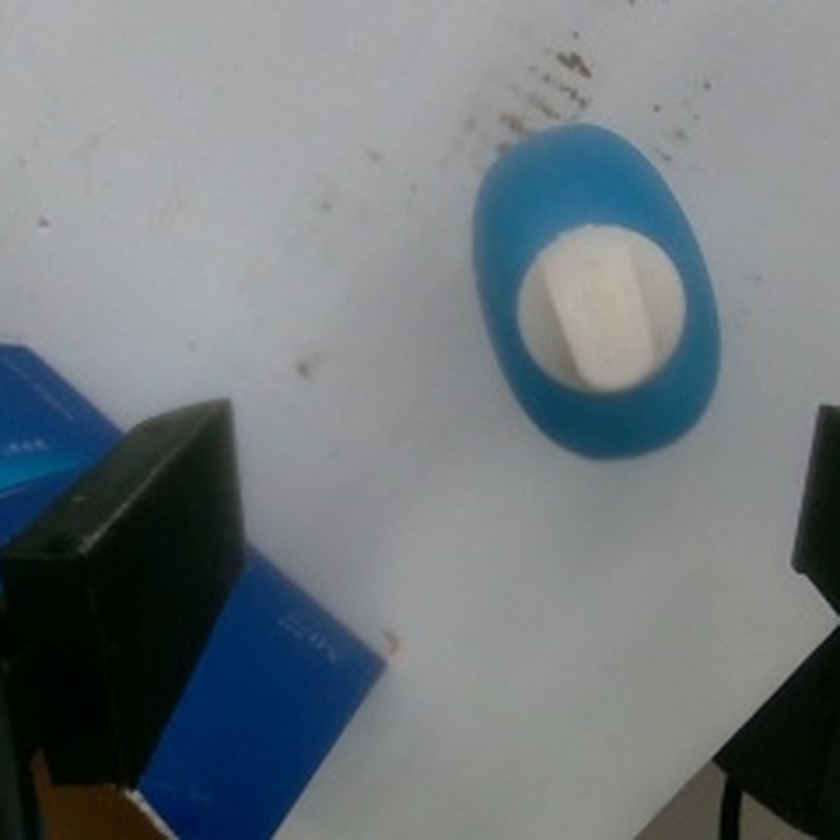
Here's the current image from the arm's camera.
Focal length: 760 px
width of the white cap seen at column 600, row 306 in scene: 3.2 cm
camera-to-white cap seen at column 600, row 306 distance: 14.3 cm
